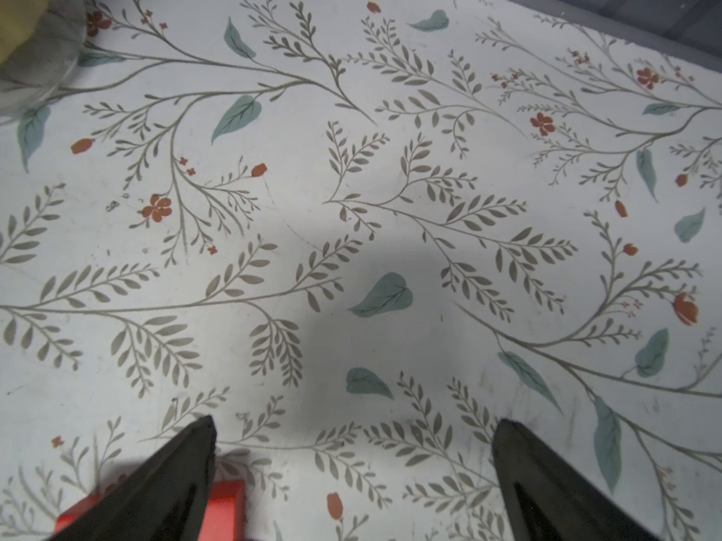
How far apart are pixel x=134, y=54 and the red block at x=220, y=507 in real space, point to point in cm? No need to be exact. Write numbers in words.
twenty-one centimetres
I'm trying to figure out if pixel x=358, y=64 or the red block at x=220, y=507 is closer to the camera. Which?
the red block at x=220, y=507
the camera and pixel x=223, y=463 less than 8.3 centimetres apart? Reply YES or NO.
NO
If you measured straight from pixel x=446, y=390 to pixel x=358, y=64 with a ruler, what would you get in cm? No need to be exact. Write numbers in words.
eighteen centimetres
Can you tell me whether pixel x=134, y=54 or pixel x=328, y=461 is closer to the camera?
pixel x=328, y=461
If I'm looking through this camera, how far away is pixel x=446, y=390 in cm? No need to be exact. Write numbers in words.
fifteen centimetres
